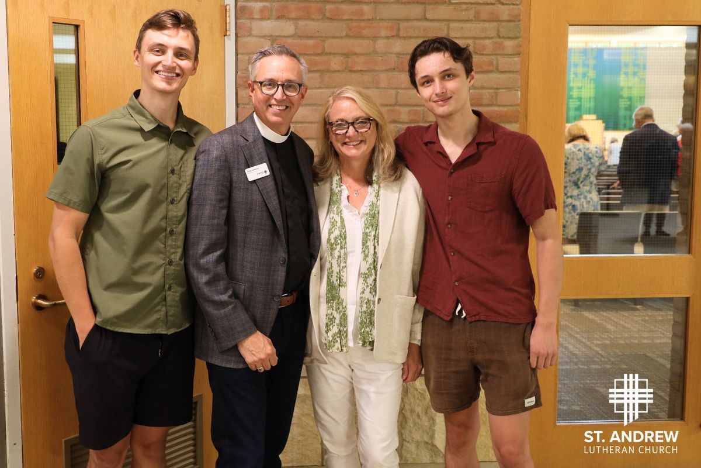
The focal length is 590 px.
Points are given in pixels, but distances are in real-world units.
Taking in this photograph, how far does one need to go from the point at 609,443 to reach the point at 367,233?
2.07 metres

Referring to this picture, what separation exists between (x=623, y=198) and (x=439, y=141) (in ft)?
4.82

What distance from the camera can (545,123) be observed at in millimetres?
3002

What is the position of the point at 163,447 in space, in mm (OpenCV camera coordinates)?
(-684, 778, 2148)

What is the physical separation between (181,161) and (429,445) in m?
2.01

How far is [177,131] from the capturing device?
1.98m

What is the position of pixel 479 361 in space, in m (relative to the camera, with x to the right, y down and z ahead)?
(0.47, 0.46, 2.12)

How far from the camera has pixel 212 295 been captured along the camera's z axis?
1874mm

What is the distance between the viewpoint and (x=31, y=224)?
2.14 metres

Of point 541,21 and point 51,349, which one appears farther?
point 541,21

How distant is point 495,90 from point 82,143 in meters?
1.95

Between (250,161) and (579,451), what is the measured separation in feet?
8.11

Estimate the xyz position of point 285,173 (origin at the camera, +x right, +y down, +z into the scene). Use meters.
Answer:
(-0.23, -0.21, 2.05)

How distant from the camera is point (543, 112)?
9.82 ft

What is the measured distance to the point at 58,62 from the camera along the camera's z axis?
2195 millimetres

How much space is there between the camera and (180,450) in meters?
2.81

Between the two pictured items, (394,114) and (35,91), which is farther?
(394,114)

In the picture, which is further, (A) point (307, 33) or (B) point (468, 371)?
(A) point (307, 33)

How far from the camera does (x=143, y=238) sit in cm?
188

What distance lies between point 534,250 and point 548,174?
0.99 metres

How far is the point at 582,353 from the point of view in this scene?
321 centimetres
